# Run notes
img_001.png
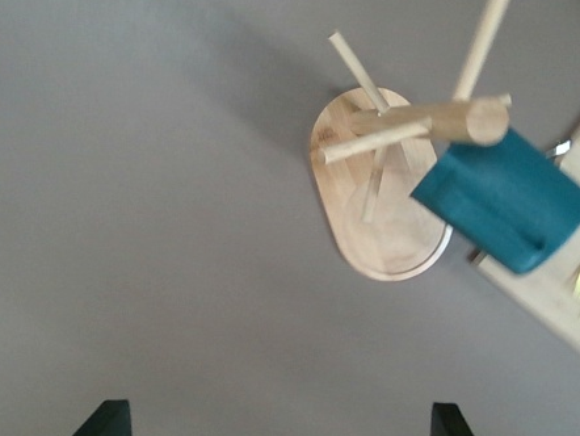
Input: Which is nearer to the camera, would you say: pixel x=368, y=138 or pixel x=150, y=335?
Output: pixel x=368, y=138
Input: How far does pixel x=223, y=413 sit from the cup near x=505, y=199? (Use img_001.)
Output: about 429 millimetres
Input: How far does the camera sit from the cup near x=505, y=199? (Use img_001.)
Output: about 304 millimetres
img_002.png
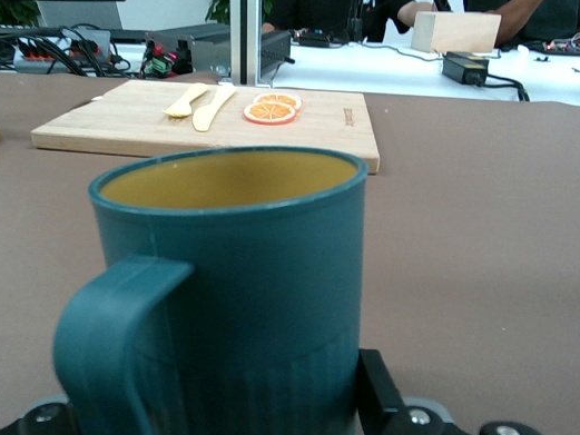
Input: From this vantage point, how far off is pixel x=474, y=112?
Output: about 585 millimetres
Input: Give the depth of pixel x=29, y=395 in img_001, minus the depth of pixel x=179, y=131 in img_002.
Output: 146 millimetres
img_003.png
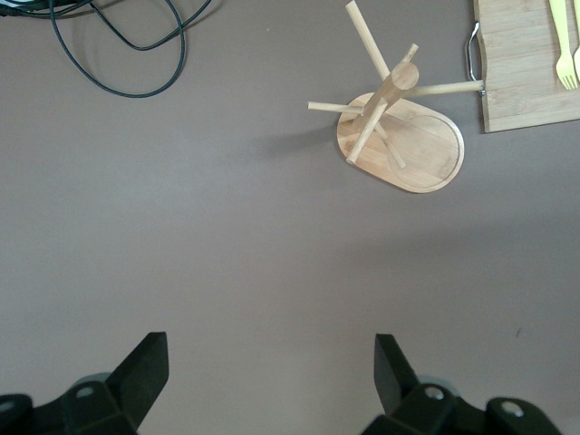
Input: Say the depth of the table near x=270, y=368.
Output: about 650 millimetres
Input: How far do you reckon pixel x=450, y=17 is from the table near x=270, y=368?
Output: about 682 millimetres
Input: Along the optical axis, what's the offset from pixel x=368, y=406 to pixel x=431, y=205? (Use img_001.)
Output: about -282 millimetres
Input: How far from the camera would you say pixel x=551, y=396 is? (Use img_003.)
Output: about 635 millimetres
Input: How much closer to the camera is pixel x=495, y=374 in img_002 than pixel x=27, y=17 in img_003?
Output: 401 millimetres
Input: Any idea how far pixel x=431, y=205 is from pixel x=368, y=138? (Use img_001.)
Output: about 68 millimetres
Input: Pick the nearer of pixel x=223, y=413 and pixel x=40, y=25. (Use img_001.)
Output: pixel x=40, y=25
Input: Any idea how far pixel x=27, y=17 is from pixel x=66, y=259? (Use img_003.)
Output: about 419 millimetres
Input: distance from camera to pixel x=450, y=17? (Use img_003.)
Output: about 570 millimetres
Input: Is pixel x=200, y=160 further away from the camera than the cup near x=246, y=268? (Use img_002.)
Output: yes
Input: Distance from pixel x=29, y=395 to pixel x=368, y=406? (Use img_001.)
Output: about 387 millimetres
